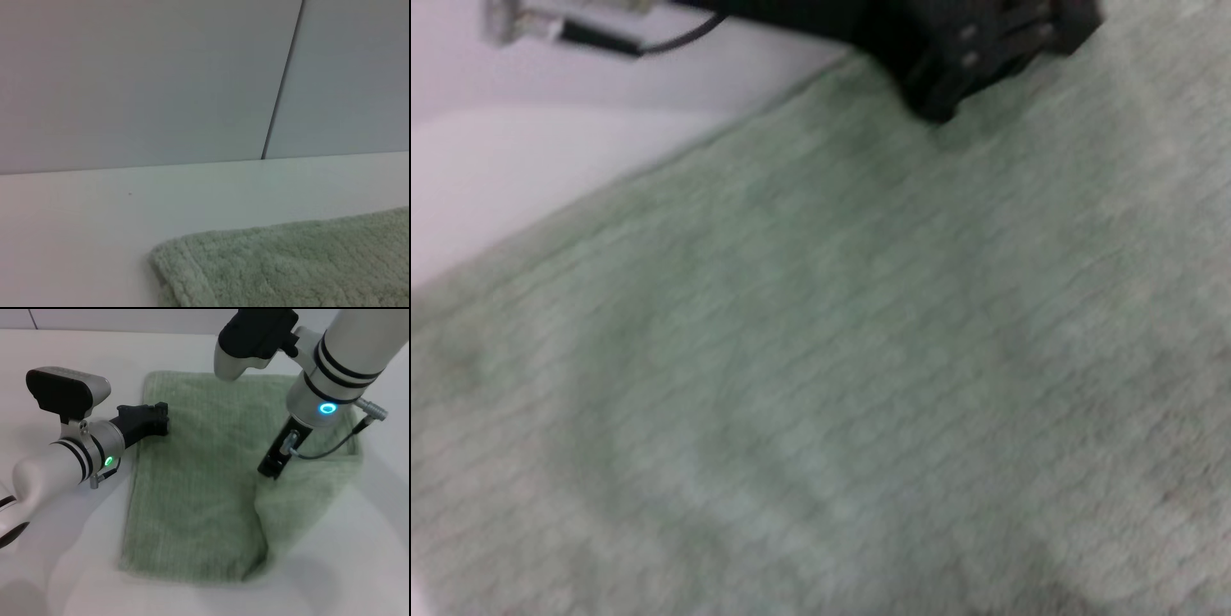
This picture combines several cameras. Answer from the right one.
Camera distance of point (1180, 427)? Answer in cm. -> 24.6
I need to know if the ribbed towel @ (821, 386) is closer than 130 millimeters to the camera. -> no
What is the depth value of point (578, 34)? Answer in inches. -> 10.5
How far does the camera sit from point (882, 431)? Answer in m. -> 0.245
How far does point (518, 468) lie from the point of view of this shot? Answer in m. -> 0.238
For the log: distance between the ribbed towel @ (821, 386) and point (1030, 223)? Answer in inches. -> 3.5
